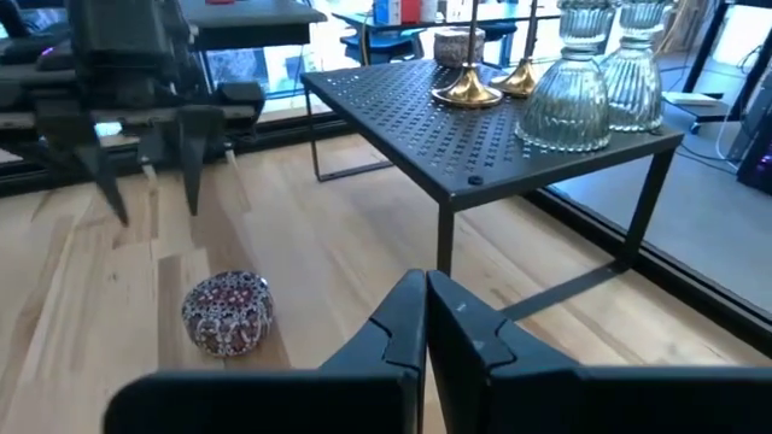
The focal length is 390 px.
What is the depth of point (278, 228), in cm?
43.1
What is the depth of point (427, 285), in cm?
9.4
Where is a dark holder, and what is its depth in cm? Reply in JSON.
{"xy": [224, 312], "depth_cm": 27.8}
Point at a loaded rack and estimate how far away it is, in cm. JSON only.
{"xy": [483, 133], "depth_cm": 30.3}
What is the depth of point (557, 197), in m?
0.46
